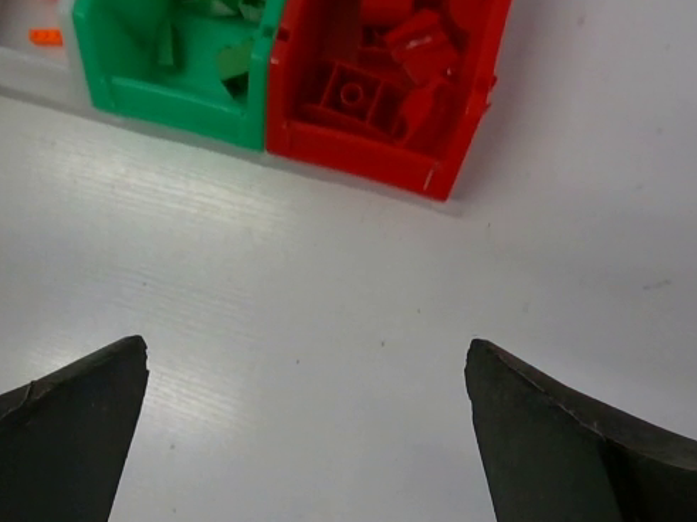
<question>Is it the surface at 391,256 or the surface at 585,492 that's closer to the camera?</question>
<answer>the surface at 585,492</answer>
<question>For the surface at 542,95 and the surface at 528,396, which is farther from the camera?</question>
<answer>the surface at 542,95</answer>
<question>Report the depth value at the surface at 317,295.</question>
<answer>380 millimetres</answer>
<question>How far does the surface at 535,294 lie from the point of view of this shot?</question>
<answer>371 millimetres</answer>
